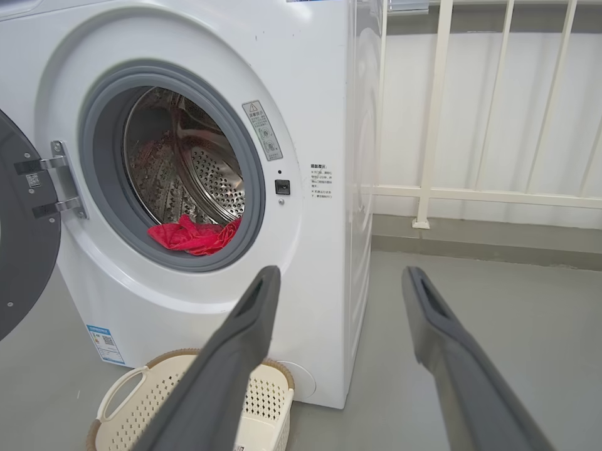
**Find the distance between the spot at pixel <505, 83> and the camera. No need to be exact.**
Somewhere near 116 centimetres.

**The spot at pixel <496, 168> — depth? No need to be exact.**
The spot at pixel <496, 168> sits about 126 centimetres away.

**What's the difference between how far the white railing at <494, 194> is and how far the spot at pixel <110, 257> is from the camera? No need to be exact.**
About 57 centimetres.

**Compute the depth of the spot at pixel <576, 192> in camera coordinates. No need to be exact.**
I'd say 115 centimetres.

**From where this photo was taken, how far away is the spot at pixel <179, 345>? No need to be exact.**
Around 65 centimetres.

